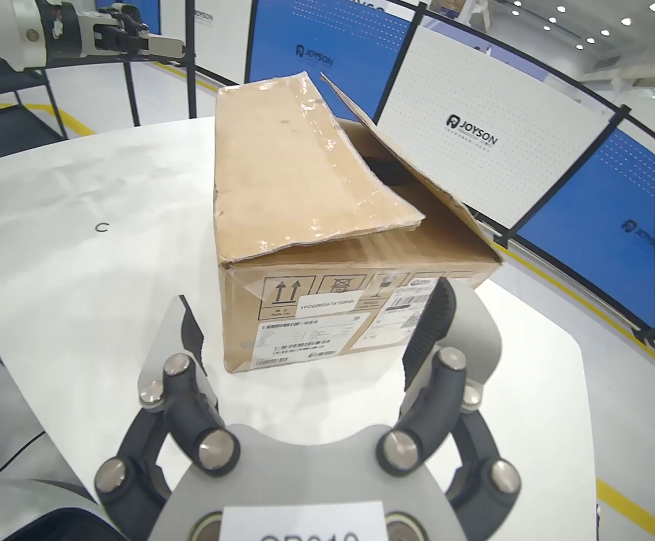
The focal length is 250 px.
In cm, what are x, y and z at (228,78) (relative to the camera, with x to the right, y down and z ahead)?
(-97.3, -219.0, 264.6)

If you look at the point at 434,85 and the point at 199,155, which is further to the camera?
the point at 434,85

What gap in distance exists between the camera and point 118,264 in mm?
302

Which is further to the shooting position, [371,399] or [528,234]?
[528,234]

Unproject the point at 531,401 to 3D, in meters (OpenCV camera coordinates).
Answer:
(0.298, 0.174, 0.323)

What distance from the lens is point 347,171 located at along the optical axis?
19.5 cm

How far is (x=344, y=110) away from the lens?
2.237 meters

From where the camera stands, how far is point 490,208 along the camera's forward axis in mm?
2026

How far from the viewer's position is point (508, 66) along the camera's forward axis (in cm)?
149.9

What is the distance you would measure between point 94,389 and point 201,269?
0.532ft

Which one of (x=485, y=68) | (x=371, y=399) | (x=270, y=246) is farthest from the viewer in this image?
(x=485, y=68)

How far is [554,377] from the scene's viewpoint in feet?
1.186

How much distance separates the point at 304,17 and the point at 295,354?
9.345ft

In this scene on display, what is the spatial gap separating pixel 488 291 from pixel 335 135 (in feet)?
1.340

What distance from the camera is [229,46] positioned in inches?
95.64

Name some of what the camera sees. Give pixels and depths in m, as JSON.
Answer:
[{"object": "paper labels", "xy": [301, 335], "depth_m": 0.230}]

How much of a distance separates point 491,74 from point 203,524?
2.445 metres

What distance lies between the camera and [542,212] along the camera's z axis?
6.003 ft
